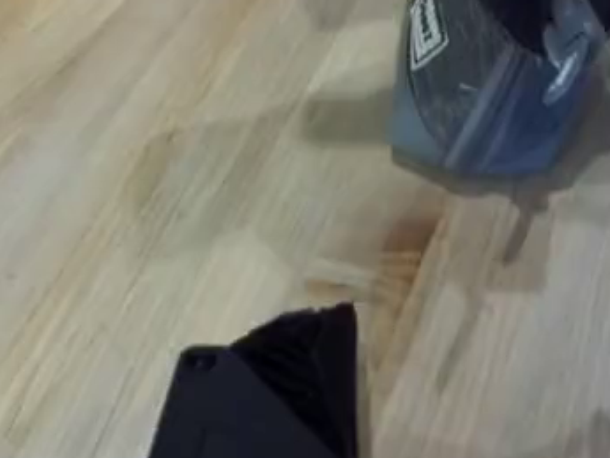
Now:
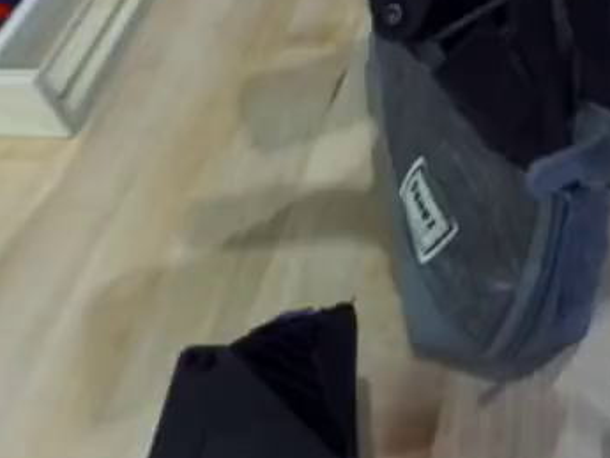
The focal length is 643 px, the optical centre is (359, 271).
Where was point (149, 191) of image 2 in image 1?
[206, 17]
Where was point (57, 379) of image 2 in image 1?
[111, 164]
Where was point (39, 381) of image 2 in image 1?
[96, 164]
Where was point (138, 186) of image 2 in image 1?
[196, 11]
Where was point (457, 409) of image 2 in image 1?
[451, 226]
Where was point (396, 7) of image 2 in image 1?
out of view
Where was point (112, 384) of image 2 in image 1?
[157, 174]
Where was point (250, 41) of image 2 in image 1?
out of view
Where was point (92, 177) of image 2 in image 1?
out of view
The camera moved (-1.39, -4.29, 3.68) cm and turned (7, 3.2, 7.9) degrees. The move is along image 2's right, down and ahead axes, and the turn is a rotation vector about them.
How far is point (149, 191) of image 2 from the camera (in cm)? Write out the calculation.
Same point in image 1: (206, 17)
Lens distortion: small
Without the rotation = (206, 17) rotated by (-7, -3.2, -7.9) degrees = (146, 126)
Shift in y = 126 − 191 = -65 px
Pixels from centre = 126 − 271 = -145 px
Depth = (focal length × move down − pixels from centre × move ahead) / shift = (643 × (-4.29) − (-145) × 3.68) / (-65) = (-2758.47 − (-533.6)) / (-65) = -2224.87 / (-65) = 34.2 cm
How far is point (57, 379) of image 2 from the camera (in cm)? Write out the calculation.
Same point in image 1: (111, 164)
Lens distortion: small
Without the rotation = (111, 164) rotated by (-7, -3.2, -7.9) degrees = (64, 280)
Shift in y = 280 − 379 = -99 px
Pixels from centre = 280 − 271 = 9 px
Depth = (focal length × move down − pixels from centre × move ahead) / shift = (643 × (-4.29) − 9 × 3.68) / (-99) = (-2758.47 − 33.12) / (-99) = -2791.59 / (-99) = 28.2 cm
